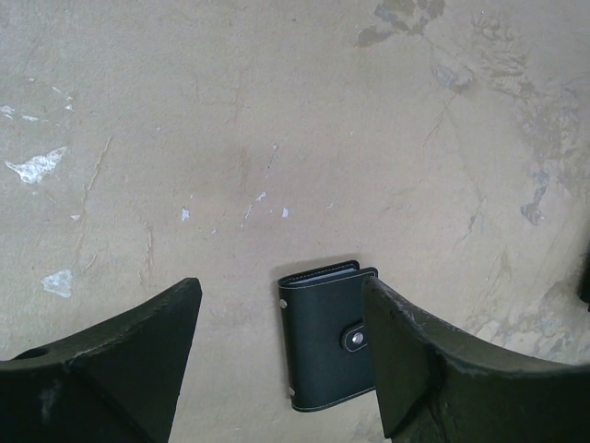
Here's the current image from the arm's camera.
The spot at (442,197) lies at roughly 32.1 centimeters from the camera.
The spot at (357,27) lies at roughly 27.0 centimeters from the camera.
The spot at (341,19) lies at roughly 26.5 centimeters from the camera.
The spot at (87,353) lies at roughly 7.1 centimeters from the camera.
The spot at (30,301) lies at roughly 21.3 centimeters from the camera.
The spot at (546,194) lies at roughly 37.2 centimeters from the camera.
